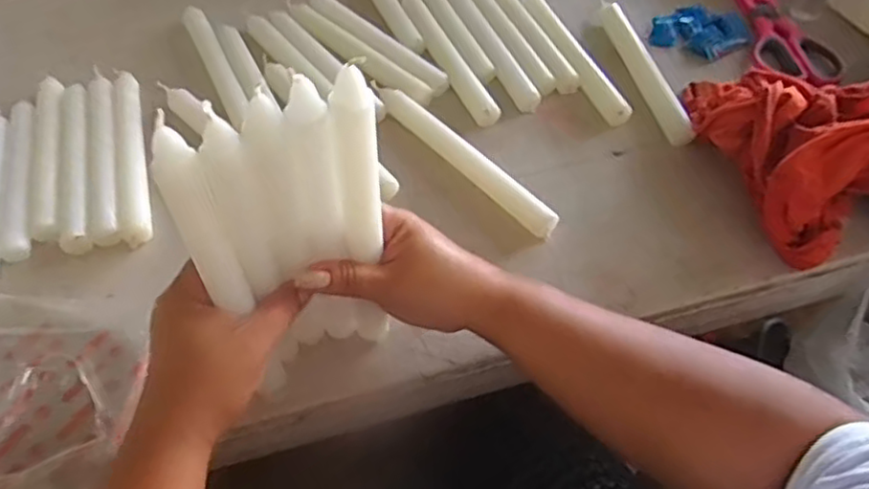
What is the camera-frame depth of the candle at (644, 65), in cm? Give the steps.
Edges: (601, 3), (688, 143)
Physical size across the view ≈ 15.0 cm
Size in pixels = √((688 − 601)² + (143 − 3)²) = 165 px
Focal length ≈ 670 px
Distance from the camera = focal length × physical size ÷ size in pixels = 670 × 15.0 ÷ 165 = 60.9 cm
